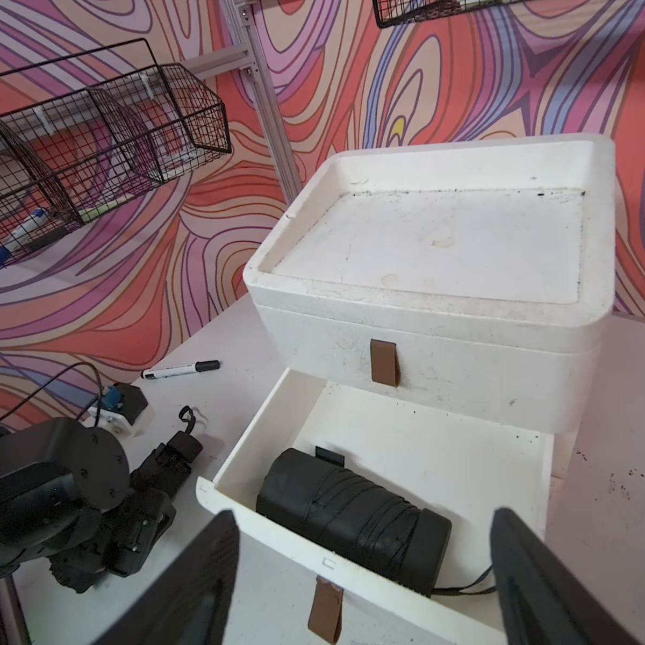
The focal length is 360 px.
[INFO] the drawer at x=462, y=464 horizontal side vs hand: right
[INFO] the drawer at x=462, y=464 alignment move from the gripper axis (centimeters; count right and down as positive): (8, 17)
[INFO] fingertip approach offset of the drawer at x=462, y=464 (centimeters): 18
